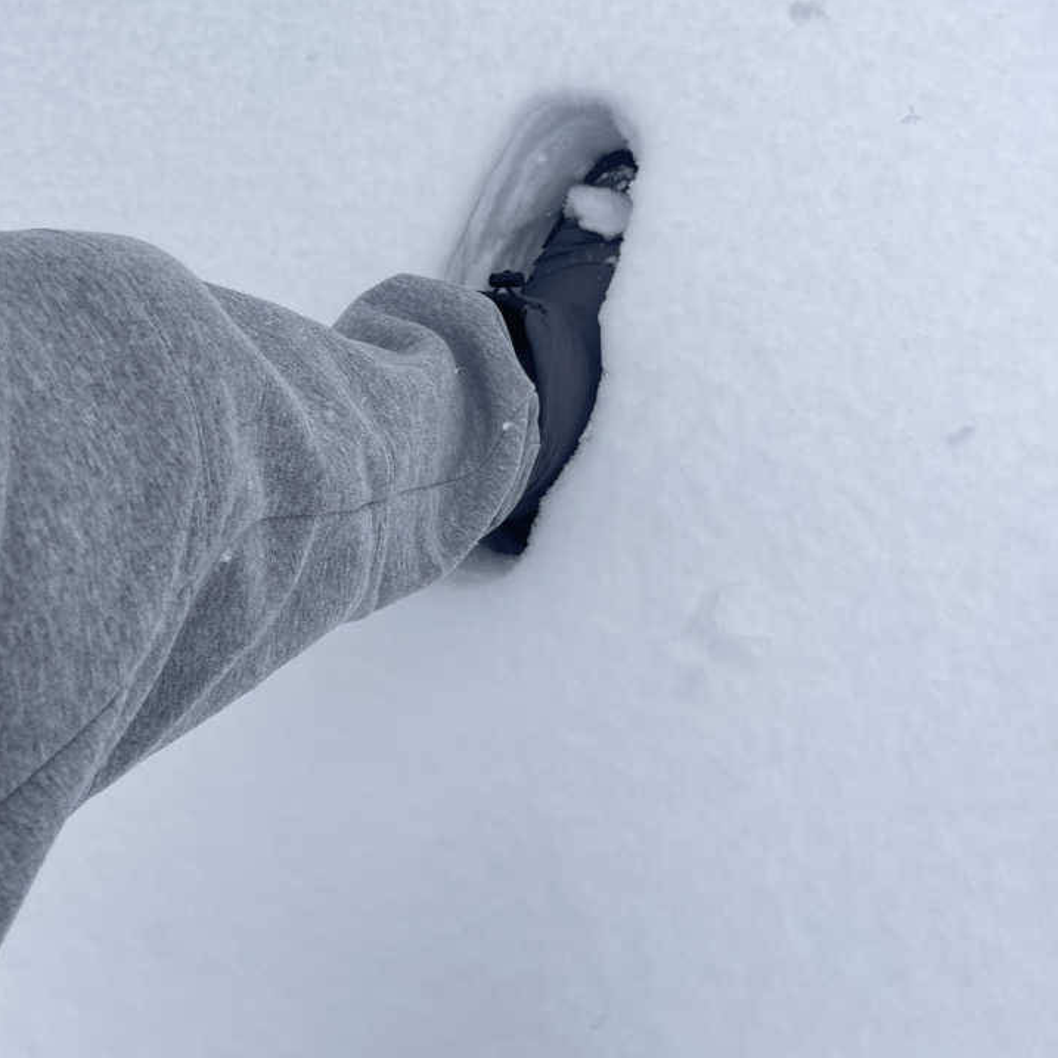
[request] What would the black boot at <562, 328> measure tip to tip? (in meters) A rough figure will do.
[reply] Around 0.28 m
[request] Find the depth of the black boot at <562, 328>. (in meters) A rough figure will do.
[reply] Around 1.07 m
